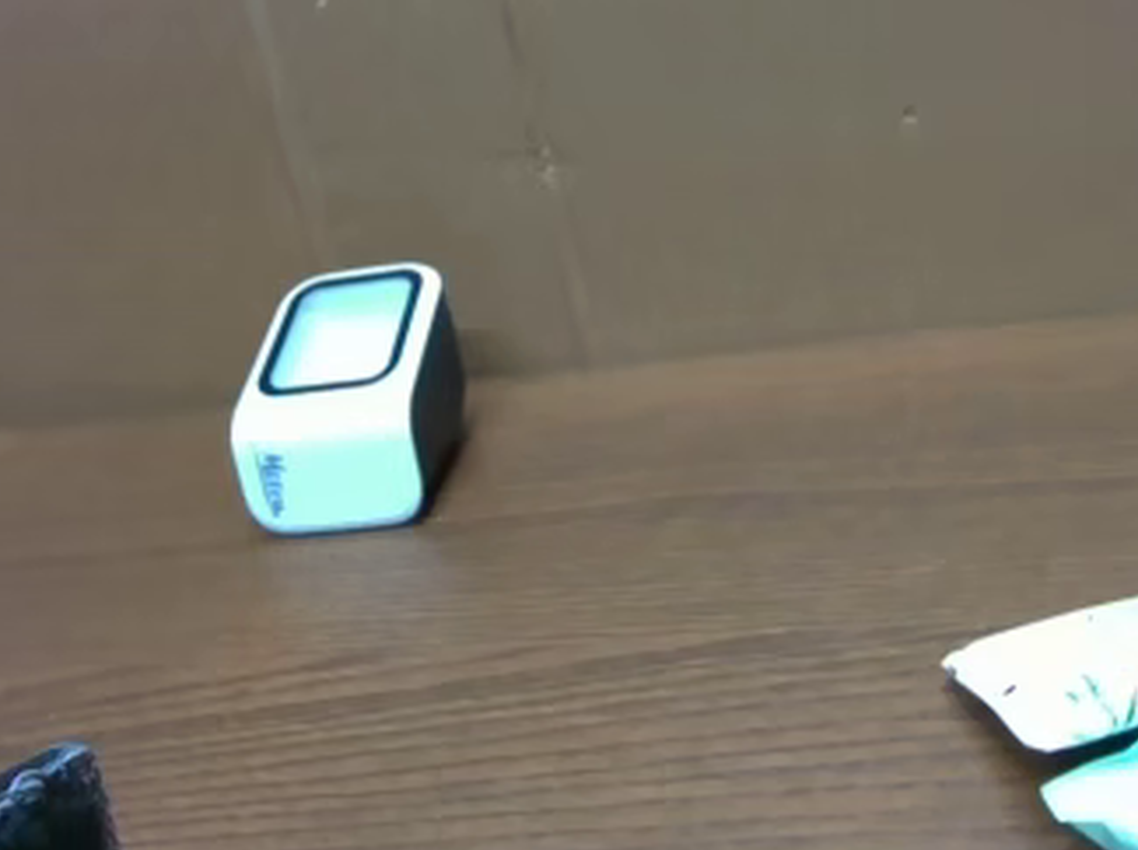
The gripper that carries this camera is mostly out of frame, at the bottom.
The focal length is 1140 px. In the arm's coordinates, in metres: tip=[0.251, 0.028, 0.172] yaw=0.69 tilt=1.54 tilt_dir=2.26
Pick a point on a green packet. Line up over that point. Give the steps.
Green packet: at (1136, 799)
Going straight down, the gripper lands: below the picture
Gap right in the picture ≈ 0.094 m
Gap up in the picture ≈ 0.143 m
Picture right, in the arm's axes = (cos(yaw), sin(yaw)) = (cos(0.69), sin(0.69)) = (0.771, 0.637)
Picture up, in the arm's axes = (-sin(yaw), cos(yaw)) = (-0.637, 0.771)
Move = gap right × picture right + gap up × picture up = 0.094 × (0.771, 0.637) + 0.143 × (-0.637, 0.771) = (-0.019, 0.170) m
Goal = tip + move = (0.251, 0.028) + (-0.019, 0.170) = (0.232, 0.198) m
Length of the move = √((-0.019)² + 0.170²) = 0.171 m
Lined up before the move (within 0.02 m)? 0.171 ≥ 0.02, so no
